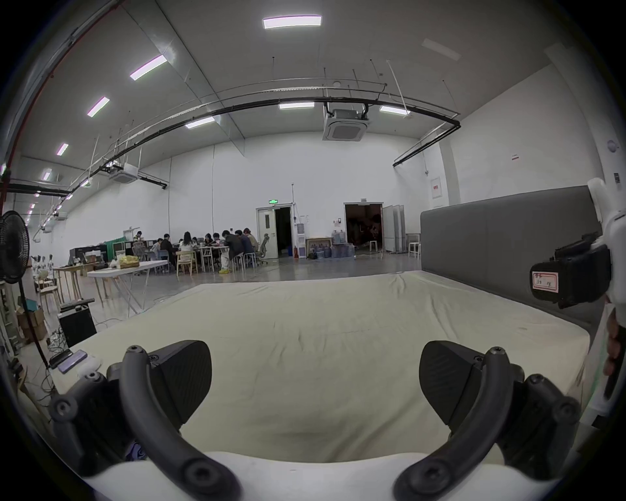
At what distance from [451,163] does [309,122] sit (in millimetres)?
6213

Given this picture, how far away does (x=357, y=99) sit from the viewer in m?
3.013

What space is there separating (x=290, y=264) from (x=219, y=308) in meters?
5.036

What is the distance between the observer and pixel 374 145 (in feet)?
23.190

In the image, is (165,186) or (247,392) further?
(165,186)

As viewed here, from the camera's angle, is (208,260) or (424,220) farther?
(208,260)

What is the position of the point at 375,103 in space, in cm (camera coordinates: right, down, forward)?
(136.5, -323.9, 307.6)

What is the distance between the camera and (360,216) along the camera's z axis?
25.112ft

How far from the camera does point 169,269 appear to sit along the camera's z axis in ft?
16.029

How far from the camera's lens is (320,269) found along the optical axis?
4867mm

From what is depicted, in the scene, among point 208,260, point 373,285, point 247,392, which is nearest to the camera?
point 247,392

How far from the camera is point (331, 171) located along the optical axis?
23.284 feet

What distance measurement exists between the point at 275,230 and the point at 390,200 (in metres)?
4.971

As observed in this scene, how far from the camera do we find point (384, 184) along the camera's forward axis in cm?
726.1

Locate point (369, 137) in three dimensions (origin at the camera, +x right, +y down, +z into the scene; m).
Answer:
(2.473, -5.020, 7.016)

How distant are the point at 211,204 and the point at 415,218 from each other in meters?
8.841

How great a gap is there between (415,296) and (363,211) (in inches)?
281.65

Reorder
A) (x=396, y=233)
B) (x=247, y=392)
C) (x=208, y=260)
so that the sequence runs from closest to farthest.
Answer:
(x=247, y=392), (x=208, y=260), (x=396, y=233)

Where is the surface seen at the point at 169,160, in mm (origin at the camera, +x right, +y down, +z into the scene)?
(-7008, -4411, 6556)

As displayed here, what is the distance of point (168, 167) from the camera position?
659.5 cm

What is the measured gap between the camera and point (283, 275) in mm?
4244

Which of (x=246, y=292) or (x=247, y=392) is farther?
(x=246, y=292)

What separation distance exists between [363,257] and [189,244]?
5.557 meters
